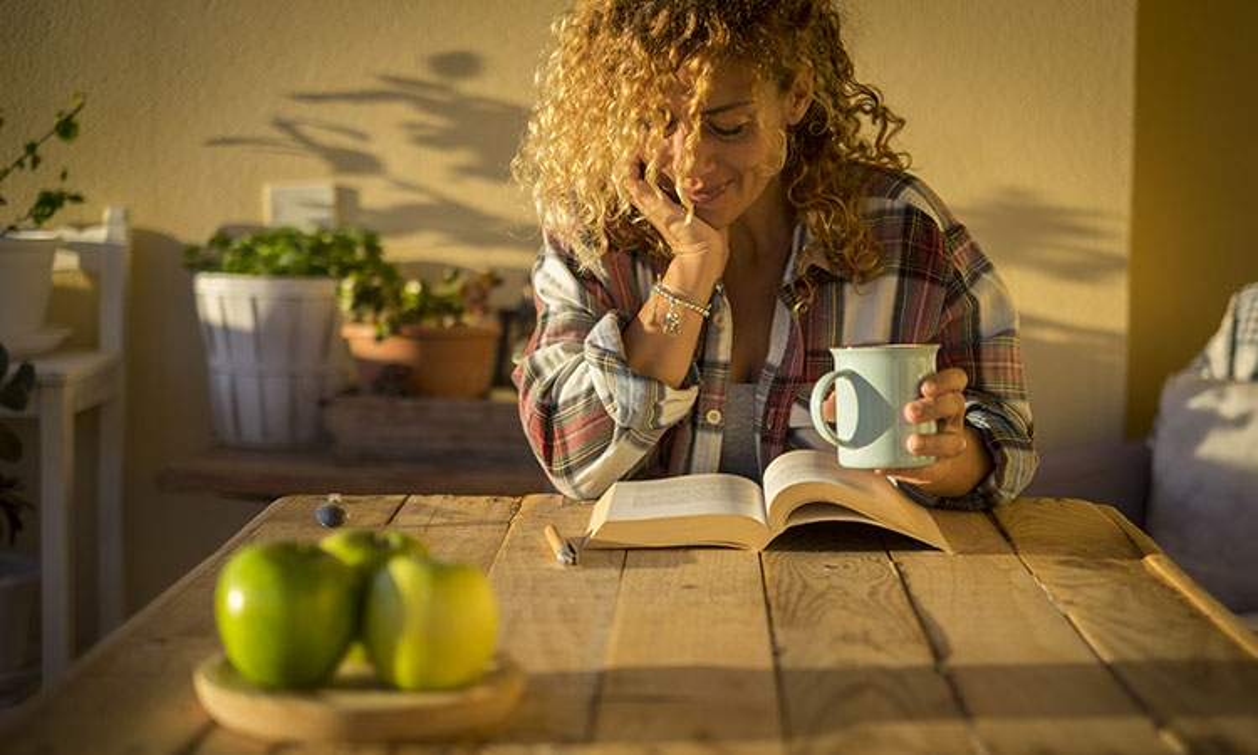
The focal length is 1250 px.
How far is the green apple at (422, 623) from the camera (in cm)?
79.9
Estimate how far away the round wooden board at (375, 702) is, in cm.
79.7
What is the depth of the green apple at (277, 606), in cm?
79.7
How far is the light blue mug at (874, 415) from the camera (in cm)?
127.8
